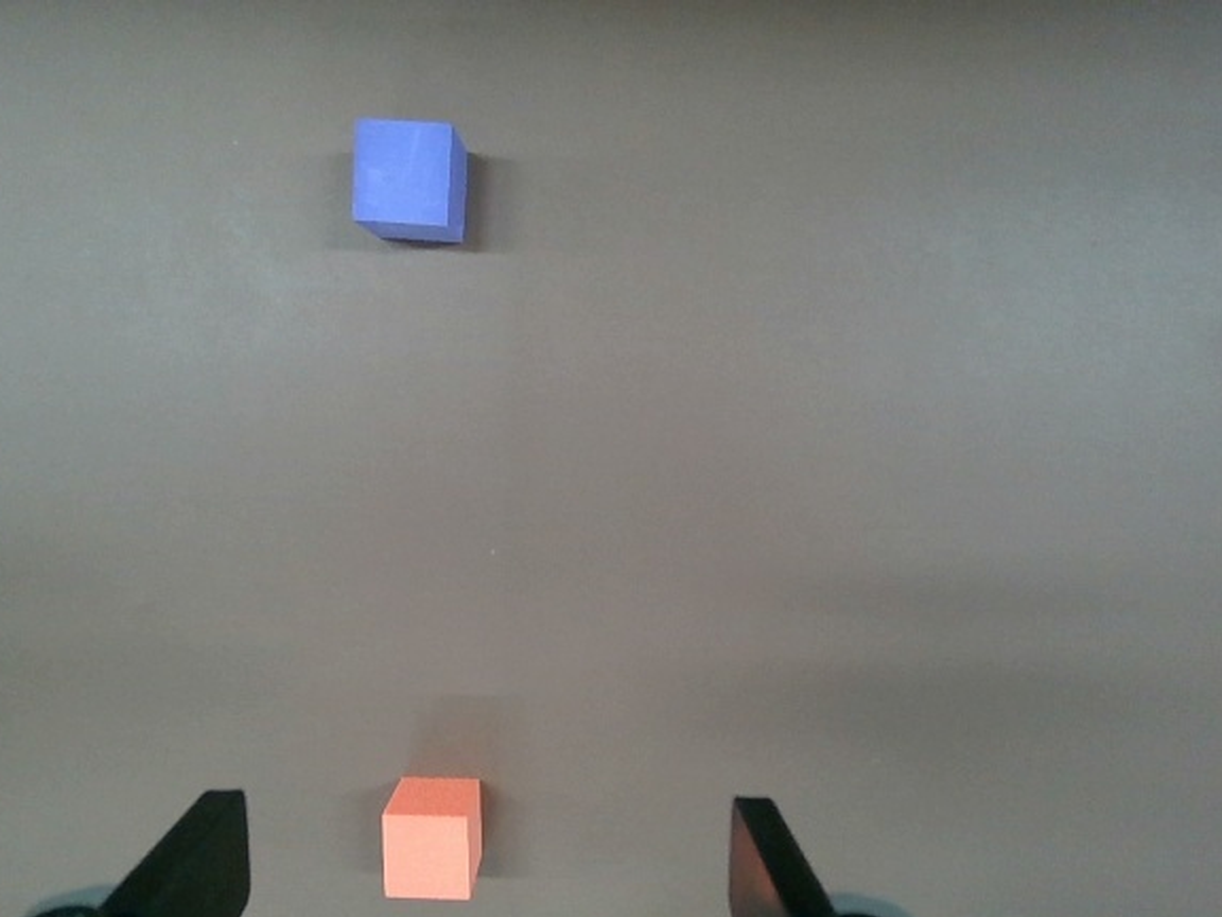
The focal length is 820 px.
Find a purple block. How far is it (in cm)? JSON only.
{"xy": [408, 179], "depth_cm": 49.6}
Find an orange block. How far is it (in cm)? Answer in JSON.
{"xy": [433, 839], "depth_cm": 56.7}
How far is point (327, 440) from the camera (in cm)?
58.5
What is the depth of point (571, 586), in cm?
59.2
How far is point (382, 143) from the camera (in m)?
0.49
